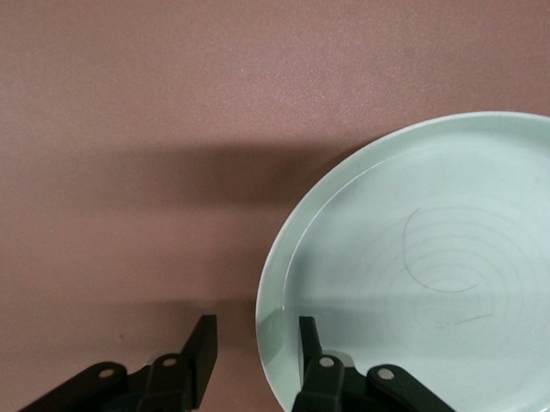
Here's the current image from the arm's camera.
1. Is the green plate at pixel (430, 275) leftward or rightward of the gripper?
right
